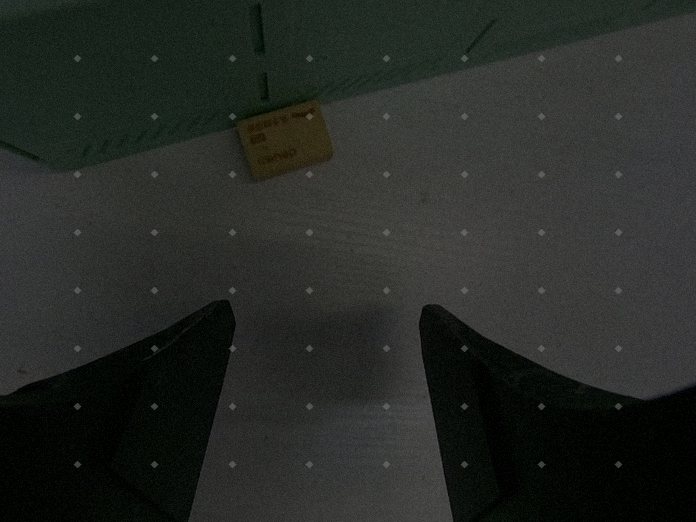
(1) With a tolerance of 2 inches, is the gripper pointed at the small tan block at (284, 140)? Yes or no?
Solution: yes
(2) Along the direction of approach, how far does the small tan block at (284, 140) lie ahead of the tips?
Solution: approximately 2.2 inches
